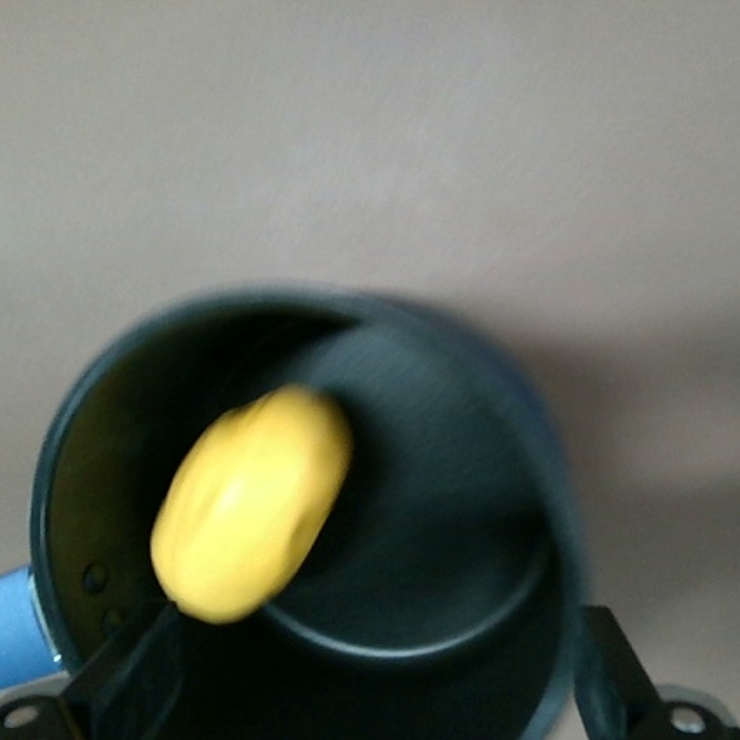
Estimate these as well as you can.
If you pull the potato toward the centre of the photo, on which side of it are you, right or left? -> right
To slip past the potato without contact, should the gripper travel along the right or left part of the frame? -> right
